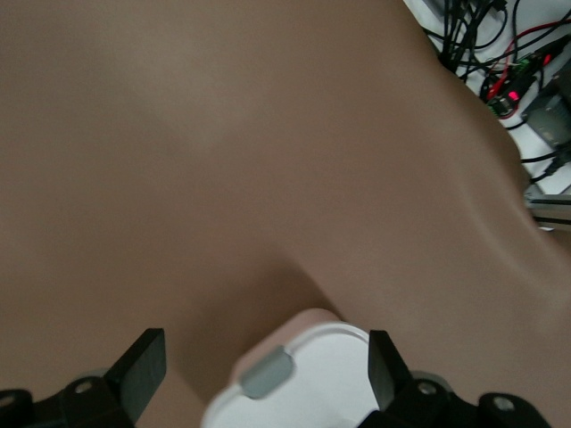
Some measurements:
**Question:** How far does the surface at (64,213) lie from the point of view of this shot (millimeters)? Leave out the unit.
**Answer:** 502

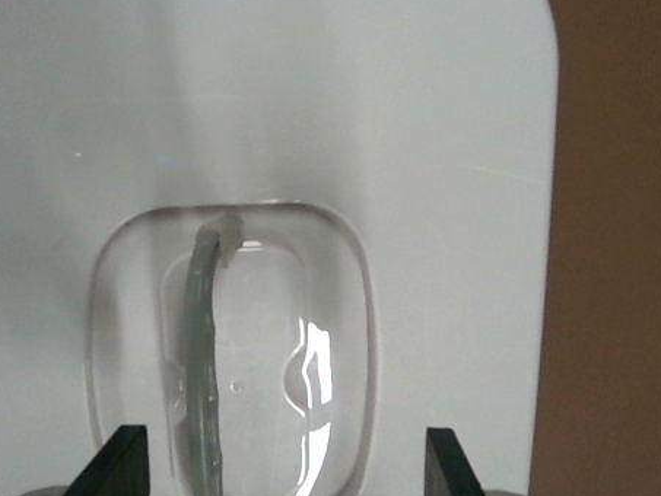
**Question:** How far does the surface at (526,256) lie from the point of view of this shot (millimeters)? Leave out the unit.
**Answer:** 219

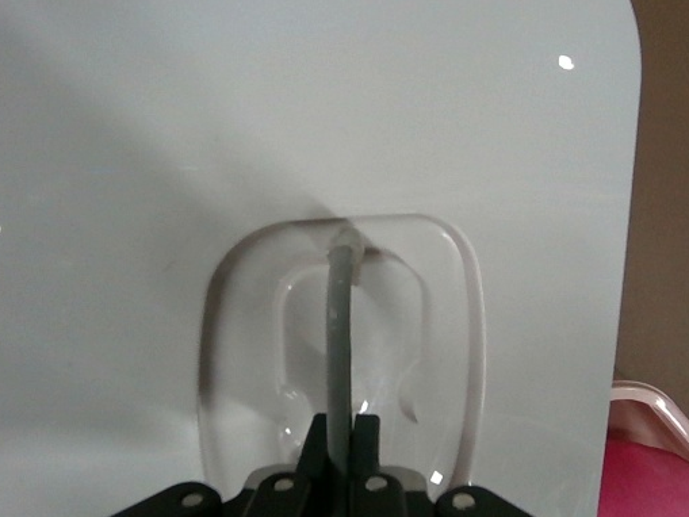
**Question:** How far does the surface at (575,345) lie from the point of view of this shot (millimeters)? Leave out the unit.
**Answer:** 180

